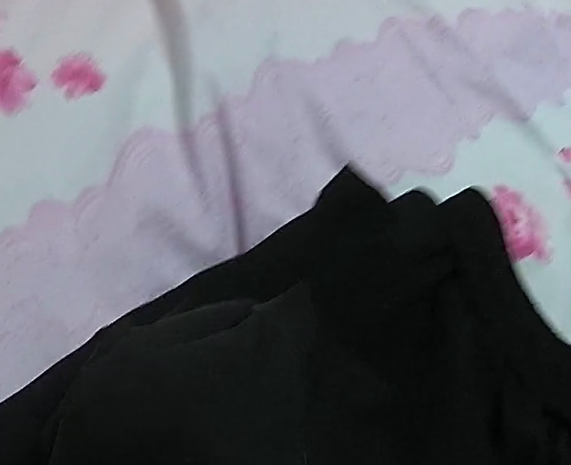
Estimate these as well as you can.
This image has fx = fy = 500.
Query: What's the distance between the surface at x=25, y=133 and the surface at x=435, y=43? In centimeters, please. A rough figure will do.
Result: 36
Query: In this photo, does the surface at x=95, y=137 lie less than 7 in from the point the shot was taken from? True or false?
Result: false
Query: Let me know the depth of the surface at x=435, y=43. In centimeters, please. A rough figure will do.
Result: 43
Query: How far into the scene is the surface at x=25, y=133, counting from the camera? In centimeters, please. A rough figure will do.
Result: 25
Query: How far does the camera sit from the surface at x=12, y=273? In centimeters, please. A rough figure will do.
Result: 22
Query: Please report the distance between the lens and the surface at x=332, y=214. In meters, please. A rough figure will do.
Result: 0.26
